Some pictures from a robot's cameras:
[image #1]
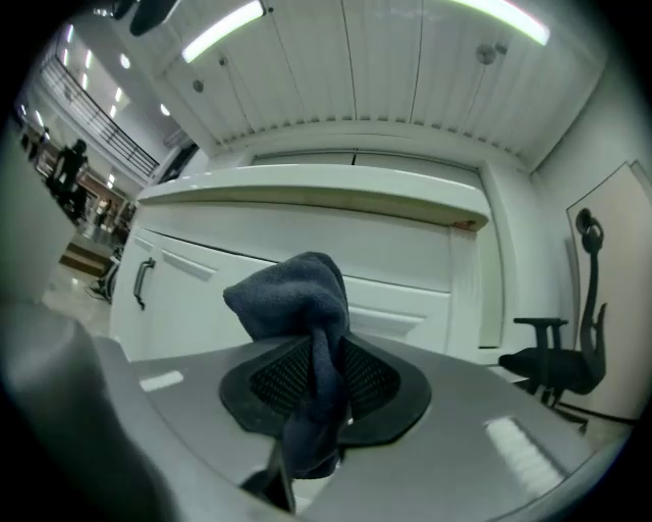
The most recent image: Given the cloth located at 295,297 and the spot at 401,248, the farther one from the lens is the spot at 401,248.
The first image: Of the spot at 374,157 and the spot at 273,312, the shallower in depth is the spot at 273,312.
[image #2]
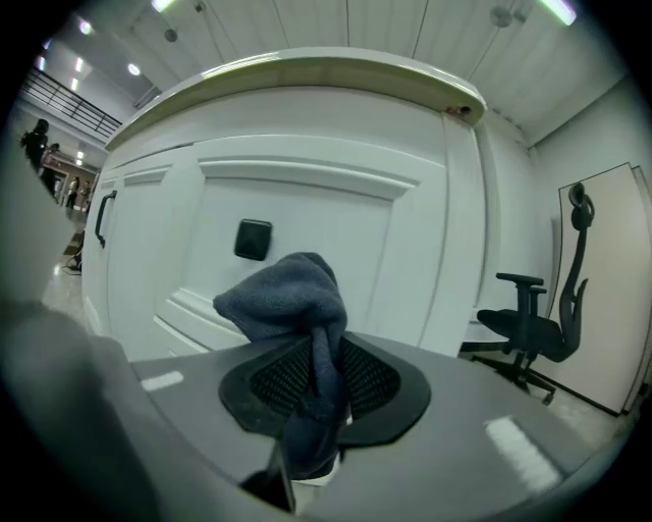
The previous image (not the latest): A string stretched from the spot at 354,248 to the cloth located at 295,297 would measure 11.3 cm.
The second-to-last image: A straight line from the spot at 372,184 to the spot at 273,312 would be 17.3 cm long.
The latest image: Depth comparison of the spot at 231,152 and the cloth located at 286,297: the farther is the spot at 231,152.
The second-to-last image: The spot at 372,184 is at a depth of 17.3 cm.
